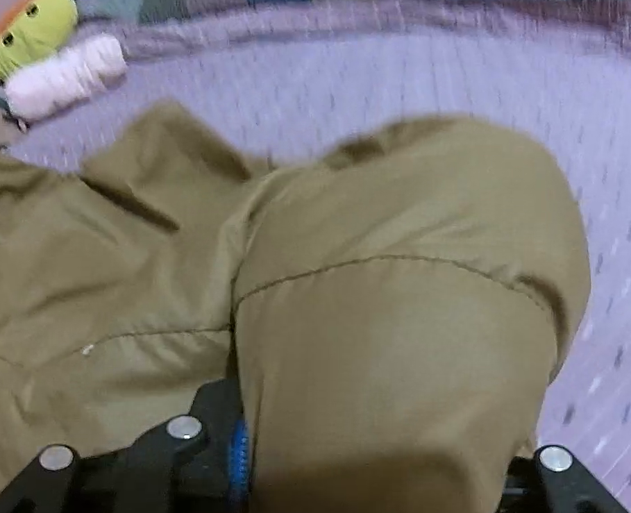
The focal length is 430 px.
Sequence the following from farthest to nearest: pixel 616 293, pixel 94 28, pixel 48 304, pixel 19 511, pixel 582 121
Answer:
pixel 94 28
pixel 582 121
pixel 616 293
pixel 48 304
pixel 19 511

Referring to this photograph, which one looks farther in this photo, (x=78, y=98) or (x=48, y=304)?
(x=78, y=98)

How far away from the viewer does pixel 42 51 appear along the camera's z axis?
863 mm

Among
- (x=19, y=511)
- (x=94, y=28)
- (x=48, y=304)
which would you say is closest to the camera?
(x=19, y=511)

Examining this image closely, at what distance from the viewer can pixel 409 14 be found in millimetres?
825

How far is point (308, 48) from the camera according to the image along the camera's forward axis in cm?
80.1

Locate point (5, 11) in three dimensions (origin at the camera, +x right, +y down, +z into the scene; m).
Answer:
(-0.938, -0.729, 0.871)

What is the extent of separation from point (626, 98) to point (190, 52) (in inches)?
36.67

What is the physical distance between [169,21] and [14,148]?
537 mm

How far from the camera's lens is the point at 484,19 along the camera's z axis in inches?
31.58

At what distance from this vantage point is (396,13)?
82.8cm

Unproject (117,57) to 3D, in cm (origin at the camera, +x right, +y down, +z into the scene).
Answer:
(-42.5, -42.4, 77.2)

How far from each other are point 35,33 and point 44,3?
0.094 m

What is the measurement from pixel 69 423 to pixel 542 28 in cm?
106.9

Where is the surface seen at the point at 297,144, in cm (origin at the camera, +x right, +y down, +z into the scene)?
(-2.3, -14.3, 53.1)

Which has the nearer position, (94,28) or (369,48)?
(369,48)

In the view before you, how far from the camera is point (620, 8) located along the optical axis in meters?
0.696

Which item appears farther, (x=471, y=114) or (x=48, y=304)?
(x=471, y=114)

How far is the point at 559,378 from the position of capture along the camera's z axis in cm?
26.7

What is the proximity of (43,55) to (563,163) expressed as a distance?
3.894 feet

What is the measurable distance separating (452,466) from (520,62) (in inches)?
32.45

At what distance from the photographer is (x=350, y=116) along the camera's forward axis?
57.0 centimetres

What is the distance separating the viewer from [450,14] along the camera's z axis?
31.91 inches
